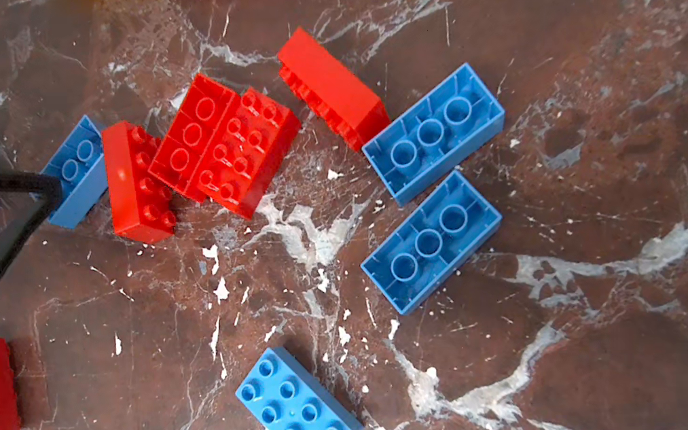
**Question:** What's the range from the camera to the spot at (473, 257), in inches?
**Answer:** approx. 9.5 in

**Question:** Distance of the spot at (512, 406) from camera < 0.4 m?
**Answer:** yep

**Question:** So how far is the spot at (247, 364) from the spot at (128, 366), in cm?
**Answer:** approx. 8.7 cm

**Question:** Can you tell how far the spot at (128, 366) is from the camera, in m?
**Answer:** approx. 0.285 m

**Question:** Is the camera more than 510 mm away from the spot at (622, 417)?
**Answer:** nope

